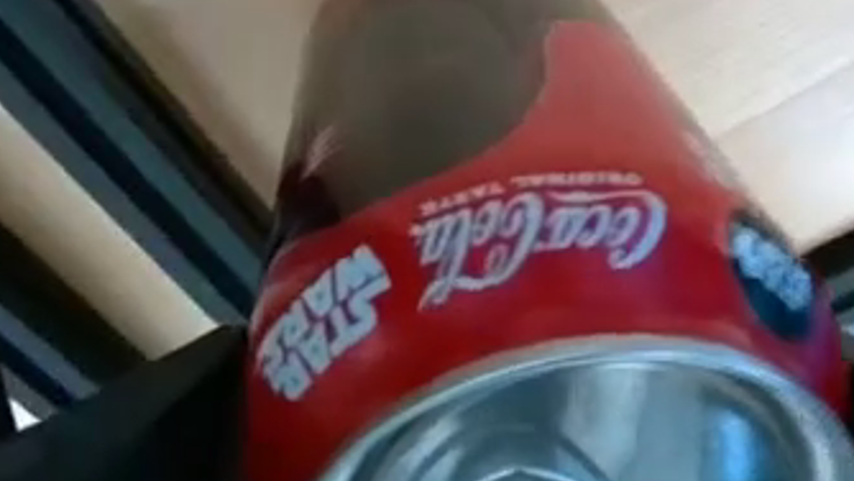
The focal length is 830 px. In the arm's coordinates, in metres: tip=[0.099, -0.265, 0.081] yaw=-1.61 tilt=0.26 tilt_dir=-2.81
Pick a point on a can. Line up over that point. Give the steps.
Can: pixel (553, 464)
Spot straight below the gripper: (516, 360)
Offset right in the picture ≈ -0.003 m
Offset up in the picture ≈ 0.019 m, ignoring height (the point only appears below the landing spot because of the viewpoint)
Picture right, in the arm's axes = (cos(yaw), sin(yaw)) = (cos(-1.61), sin(-1.61)) = (-0.039, -0.999)
Picture up, in the arm's axes = (-sin(yaw), cos(yaw)) = (0.999, -0.039)
Move = offset right × picture right + offset up × picture up = -0.003 × (-0.039, -0.999) + 0.019 × (0.999, -0.039) = (0.019, 0.002) m
New position = tip + move = (0.099, -0.265) + (0.019, 0.002) = (0.118, -0.263) m
Distance to move = √(0.019² + 0.002²) = 0.019 m
Already lined up (within 0.02 m)? 0.019 < 0.02, so yes
